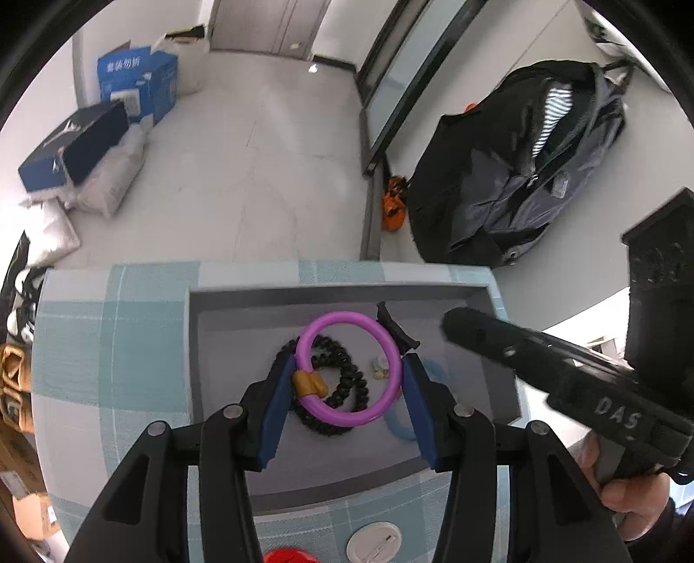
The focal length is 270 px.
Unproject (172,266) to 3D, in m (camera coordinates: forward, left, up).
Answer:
(0.158, 0.122, 0.020)

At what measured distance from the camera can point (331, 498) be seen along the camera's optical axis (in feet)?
0.30

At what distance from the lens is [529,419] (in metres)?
0.22

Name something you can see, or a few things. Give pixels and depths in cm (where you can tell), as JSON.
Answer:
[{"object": "black coiled hair tie", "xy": [347, 386]}, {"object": "cloth", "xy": [109, 347]}, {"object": "dark coat", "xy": [521, 173], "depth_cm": 26.6}, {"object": "table stand blue boxes", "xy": [135, 82]}, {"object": "grey tray", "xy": [204, 347], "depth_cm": 14.2}, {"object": "purple ring bracelet", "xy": [333, 318]}]

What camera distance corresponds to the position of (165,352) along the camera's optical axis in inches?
5.38

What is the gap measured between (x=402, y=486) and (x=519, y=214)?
1.211ft

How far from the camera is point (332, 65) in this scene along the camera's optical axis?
151.6cm

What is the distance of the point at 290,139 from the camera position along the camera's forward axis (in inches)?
36.27

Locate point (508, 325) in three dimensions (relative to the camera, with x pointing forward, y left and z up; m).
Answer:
(0.109, -0.076, -0.014)

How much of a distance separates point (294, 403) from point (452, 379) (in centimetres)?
12.5

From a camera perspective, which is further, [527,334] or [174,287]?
[174,287]

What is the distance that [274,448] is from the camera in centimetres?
7.4

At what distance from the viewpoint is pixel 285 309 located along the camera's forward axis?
0.14 m

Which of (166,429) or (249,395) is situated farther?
(249,395)

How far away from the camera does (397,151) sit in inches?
32.70

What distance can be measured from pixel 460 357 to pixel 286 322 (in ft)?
0.44

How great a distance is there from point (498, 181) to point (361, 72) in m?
1.81

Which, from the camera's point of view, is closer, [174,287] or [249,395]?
[249,395]
